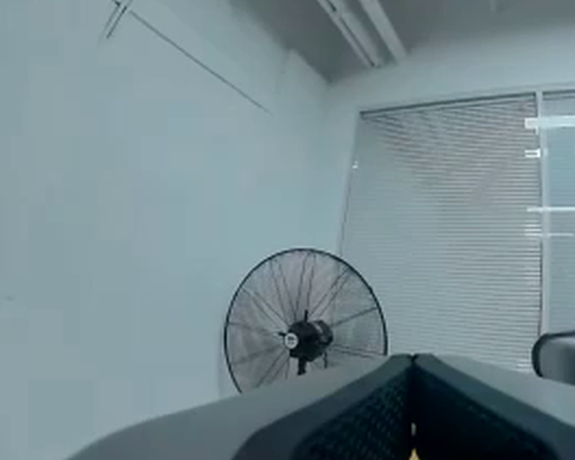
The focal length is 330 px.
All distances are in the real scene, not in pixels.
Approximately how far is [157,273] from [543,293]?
1.74m

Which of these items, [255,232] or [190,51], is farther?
[255,232]

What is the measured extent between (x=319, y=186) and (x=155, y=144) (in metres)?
1.06

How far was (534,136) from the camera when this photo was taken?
134.0cm

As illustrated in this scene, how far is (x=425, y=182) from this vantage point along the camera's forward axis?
1.72 metres

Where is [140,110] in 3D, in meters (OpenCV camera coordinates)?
(-0.640, -0.481, 1.390)

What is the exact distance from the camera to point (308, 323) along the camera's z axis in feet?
5.05

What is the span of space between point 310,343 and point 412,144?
4.094ft

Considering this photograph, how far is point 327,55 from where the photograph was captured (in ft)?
7.70

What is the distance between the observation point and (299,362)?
152.0 centimetres

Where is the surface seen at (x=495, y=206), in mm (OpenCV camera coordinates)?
(1035, -111, 1429)

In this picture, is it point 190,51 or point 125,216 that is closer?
point 125,216

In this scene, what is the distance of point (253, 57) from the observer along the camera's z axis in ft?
6.03

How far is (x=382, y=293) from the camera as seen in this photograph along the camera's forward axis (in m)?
1.76

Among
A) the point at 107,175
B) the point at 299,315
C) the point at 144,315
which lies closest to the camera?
the point at 107,175

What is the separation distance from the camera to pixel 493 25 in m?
1.60

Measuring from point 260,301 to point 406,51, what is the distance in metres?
1.87

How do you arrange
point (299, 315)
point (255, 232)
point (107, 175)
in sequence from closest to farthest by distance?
1. point (107, 175)
2. point (299, 315)
3. point (255, 232)

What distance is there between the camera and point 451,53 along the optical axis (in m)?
1.76

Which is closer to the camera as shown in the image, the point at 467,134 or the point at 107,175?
the point at 107,175

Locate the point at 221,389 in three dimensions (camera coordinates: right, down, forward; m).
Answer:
(-0.373, 0.809, 1.714)

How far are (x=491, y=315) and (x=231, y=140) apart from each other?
1.59m

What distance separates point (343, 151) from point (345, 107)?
0.35 m
